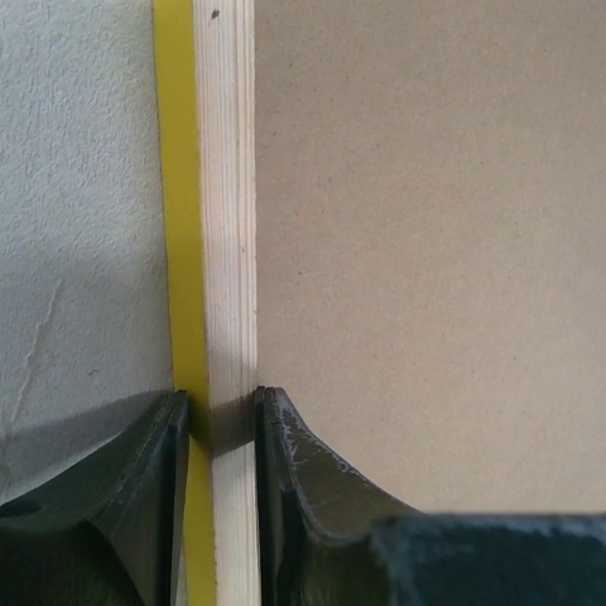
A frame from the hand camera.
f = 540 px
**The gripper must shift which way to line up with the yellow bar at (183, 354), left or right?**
Relative to the end effector, the yellow bar at (183, 354) falls on the left.

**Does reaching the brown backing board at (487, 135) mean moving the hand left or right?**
Relative to the gripper, the brown backing board at (487, 135) is on the right.

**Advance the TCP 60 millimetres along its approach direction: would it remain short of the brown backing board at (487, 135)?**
Yes.

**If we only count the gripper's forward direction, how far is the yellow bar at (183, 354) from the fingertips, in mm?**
The forward offset of the yellow bar at (183, 354) from the gripper's fingertips along the gripper's pointing direction is 9 millimetres.

